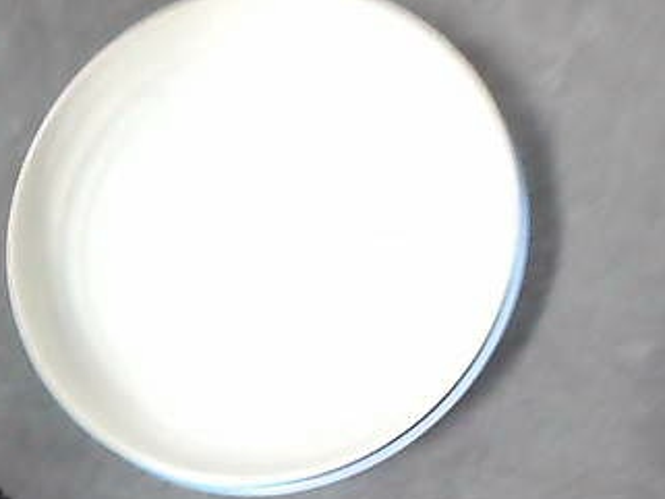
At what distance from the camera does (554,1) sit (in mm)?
394

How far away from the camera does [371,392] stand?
355 millimetres

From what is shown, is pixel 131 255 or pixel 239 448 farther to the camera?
pixel 131 255

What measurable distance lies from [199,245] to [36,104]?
4.64 inches

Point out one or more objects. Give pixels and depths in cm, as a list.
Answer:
- white plate (262, 232): 39.3 cm

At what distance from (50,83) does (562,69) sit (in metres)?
0.23

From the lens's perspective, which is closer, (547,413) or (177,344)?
(547,413)

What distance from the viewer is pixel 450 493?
13.35 inches

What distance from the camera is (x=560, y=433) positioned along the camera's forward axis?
0.34m

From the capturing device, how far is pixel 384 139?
39.3 cm

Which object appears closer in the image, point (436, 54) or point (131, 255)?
point (436, 54)

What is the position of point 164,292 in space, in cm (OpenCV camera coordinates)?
(-7.0, 1.8, 39.3)

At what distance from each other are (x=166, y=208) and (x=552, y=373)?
175mm

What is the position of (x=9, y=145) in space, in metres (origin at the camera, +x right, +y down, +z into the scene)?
(-0.151, -0.048, 0.444)

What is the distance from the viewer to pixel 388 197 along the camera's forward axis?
386mm

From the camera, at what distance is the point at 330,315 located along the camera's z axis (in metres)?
0.38

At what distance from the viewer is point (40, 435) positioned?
39.4cm

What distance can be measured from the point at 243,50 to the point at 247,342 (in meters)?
0.13
